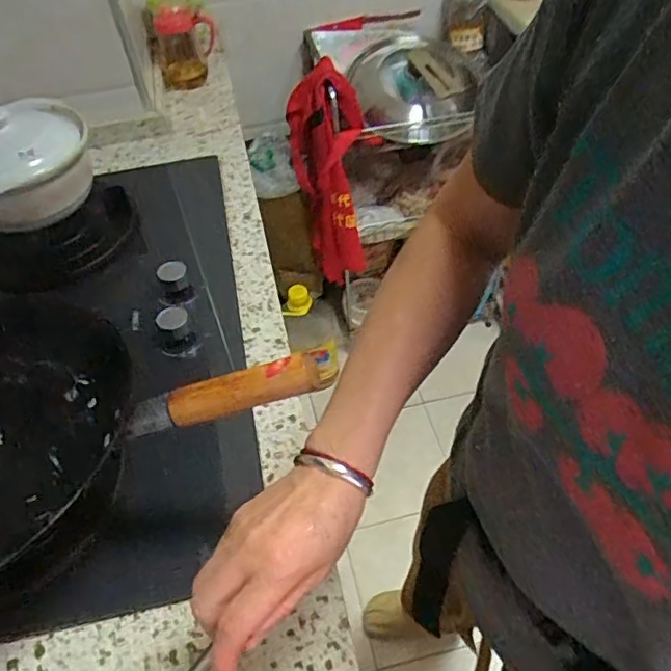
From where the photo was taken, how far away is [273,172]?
52.19 inches

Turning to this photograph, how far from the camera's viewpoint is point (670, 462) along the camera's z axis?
24.1cm

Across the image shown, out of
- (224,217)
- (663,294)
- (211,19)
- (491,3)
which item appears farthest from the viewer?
(491,3)

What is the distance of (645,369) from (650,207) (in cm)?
6.7

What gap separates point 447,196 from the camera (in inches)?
17.00

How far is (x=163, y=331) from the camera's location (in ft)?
2.40

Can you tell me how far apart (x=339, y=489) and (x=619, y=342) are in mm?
205

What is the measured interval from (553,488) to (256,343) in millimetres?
487

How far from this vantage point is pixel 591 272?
10.40 inches

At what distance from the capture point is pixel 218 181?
3.294 ft

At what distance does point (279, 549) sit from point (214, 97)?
106.0 cm

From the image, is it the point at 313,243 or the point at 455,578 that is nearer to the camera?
the point at 455,578

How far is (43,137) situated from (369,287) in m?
1.09

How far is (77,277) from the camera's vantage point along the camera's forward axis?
817 millimetres

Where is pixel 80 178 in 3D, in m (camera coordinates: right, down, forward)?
(-0.355, -0.219, 0.812)

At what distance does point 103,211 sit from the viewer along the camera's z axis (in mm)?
861

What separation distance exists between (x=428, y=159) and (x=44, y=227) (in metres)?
0.99

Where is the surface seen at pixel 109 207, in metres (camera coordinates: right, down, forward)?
(-0.335, -0.190, 0.864)

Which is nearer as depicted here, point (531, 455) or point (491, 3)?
point (531, 455)

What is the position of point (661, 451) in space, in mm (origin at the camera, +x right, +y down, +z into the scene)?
(136, 49, 244)

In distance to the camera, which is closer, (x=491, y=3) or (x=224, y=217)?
(x=224, y=217)

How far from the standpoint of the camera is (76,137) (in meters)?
0.81

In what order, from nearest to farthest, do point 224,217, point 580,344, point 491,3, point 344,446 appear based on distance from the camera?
point 580,344, point 344,446, point 224,217, point 491,3
